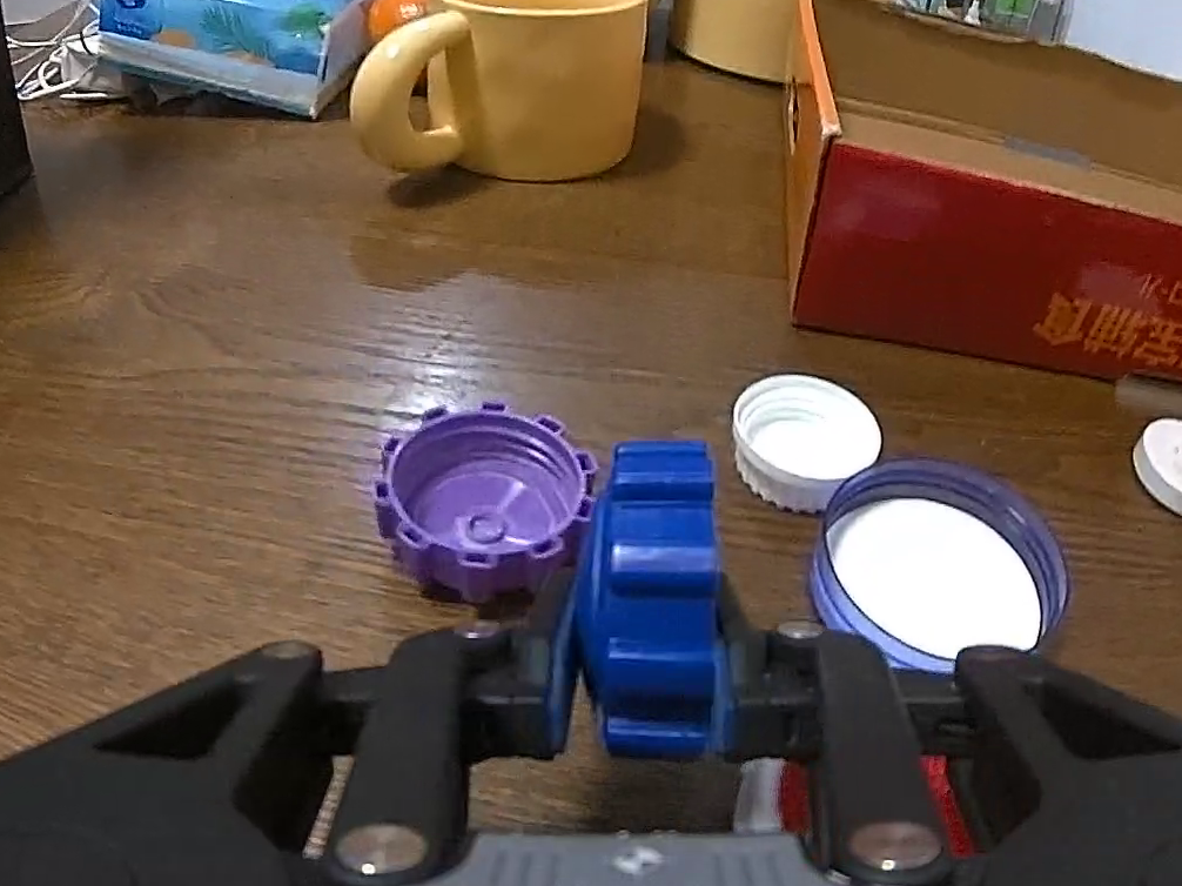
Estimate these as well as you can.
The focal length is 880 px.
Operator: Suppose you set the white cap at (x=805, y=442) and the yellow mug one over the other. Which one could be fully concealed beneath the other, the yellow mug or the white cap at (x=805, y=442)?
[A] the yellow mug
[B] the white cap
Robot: B
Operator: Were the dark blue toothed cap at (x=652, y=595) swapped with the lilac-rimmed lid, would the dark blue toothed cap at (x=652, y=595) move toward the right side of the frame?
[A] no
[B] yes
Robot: B
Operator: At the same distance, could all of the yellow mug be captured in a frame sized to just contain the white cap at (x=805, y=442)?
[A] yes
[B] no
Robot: B
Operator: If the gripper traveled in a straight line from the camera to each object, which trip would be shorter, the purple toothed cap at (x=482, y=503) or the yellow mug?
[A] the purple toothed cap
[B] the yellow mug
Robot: A
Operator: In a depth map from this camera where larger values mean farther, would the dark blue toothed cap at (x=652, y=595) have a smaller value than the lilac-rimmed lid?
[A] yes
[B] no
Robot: A
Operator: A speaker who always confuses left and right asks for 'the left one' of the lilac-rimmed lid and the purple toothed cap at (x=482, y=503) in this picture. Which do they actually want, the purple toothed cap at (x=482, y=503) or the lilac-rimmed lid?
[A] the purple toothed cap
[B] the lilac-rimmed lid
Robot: B
